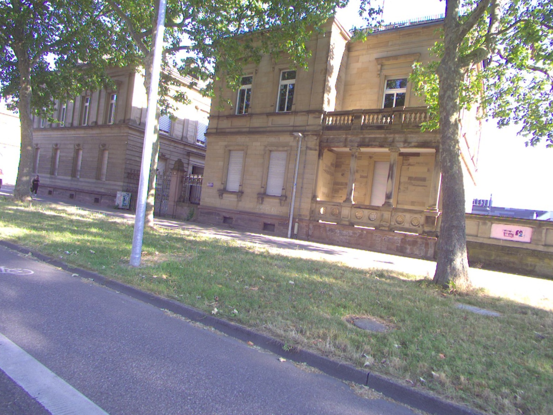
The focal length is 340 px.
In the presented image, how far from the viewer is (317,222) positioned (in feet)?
48.9

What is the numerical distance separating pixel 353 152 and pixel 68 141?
2356 cm

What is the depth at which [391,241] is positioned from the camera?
12952 mm

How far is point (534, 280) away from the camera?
9.52 m

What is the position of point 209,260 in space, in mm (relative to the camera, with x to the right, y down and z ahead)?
(-1489, 1144, 7702)

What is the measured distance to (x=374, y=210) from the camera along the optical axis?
532 inches

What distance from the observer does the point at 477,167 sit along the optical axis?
23457mm

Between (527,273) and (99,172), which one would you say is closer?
(527,273)

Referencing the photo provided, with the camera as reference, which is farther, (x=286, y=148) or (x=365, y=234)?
(x=286, y=148)

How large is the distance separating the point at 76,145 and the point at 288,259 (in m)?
23.9

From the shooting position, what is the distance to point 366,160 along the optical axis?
1576 centimetres

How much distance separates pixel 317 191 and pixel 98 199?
17.2 metres

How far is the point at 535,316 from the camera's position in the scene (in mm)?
5630

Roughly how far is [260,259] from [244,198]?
8944 mm

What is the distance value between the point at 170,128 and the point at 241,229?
41.6ft

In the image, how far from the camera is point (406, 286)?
6911 millimetres

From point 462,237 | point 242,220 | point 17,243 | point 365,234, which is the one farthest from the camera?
point 242,220

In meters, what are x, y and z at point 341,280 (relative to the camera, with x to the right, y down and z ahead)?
(1.34, 1.43, 6.84)

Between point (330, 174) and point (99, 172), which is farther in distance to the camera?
point (99, 172)

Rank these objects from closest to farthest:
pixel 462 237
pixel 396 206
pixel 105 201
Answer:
1. pixel 462 237
2. pixel 396 206
3. pixel 105 201

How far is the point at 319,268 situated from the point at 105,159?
21.9 meters

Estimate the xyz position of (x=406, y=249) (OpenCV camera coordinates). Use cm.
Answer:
(490, 154, 1261)

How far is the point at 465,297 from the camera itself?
6.44 metres
